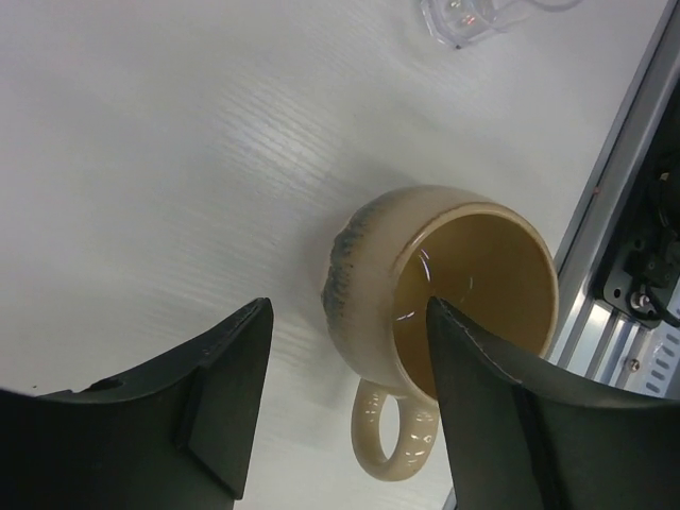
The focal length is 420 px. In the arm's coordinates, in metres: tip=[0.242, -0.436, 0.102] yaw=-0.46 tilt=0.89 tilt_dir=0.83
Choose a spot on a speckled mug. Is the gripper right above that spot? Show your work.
Speckled mug: pixel (374, 247)
Where the gripper would land: (323, 297)
Gap right in the image ~ 0.014 m
Gap up in the image ~ 0.023 m
Image right, in the arm's axes = (cos(yaw), sin(yaw)) = (cos(-0.46), sin(-0.46)) = (0.896, -0.444)
Image up, in the arm's axes = (-sin(yaw), cos(yaw)) = (0.444, 0.896)
Move = gap right * image right + gap up * image up = 0.014 * (0.896, -0.444) + 0.023 * (0.444, 0.896) = (0.023, 0.014) m
Target = tip + move = (0.242, -0.436) + (0.023, 0.014) = (0.265, -0.422) m
Distance to move = sqrt(0.023**2 + 0.014**2) = 0.027 m
Lined up (within 0.02 m)? 0.027 >= 0.02, so no
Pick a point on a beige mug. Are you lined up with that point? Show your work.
Beige mug: pixel (390, 281)
Where the gripper would land: (323, 297)
Gap right in the image ~ 0.015 m
Gap up in the image ~ 0.010 m
Image right, in the arm's axes = (cos(yaw), sin(yaw)) = (cos(-0.46), sin(-0.46)) = (0.896, -0.444)
Image up, in the arm's axes = (-sin(yaw), cos(yaw)) = (0.444, 0.896)
Move = gap right * image right + gap up * image up = 0.015 * (0.896, -0.444) + 0.010 * (0.444, 0.896) = (0.018, 0.002) m
Target = tip + move = (0.242, -0.436) + (0.018, 0.002) = (0.260, -0.434) m
Distance to move = sqrt(0.018**2 + 0.002**2) = 0.018 m
Lined up (within 0.02 m)? 0.018 < 0.02, so yes
